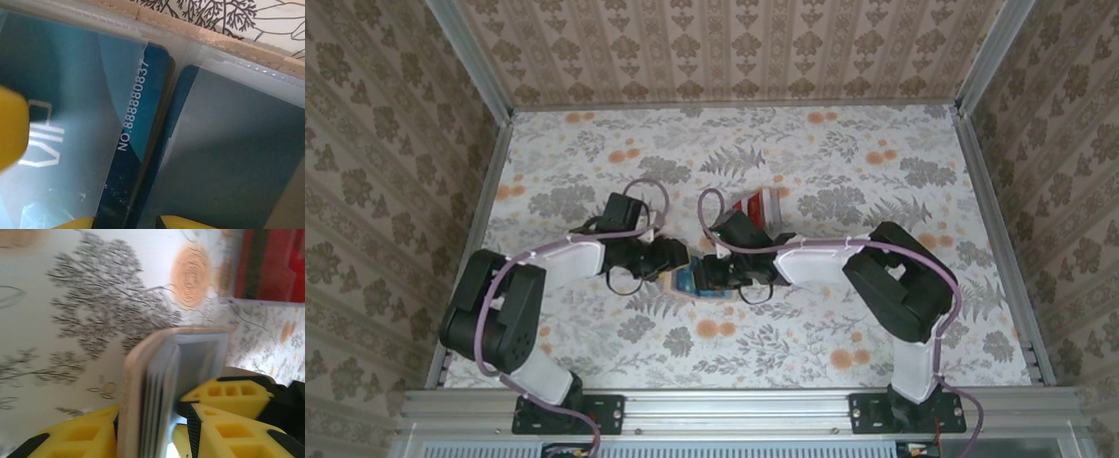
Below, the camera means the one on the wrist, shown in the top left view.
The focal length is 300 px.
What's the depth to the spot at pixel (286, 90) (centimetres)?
7.5 cm

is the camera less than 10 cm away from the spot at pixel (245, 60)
yes

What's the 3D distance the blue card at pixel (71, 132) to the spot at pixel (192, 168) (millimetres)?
37 mm

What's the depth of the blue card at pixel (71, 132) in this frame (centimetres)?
8.6 cm

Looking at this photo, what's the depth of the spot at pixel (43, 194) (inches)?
3.5 in

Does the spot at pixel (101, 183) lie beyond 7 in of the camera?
no

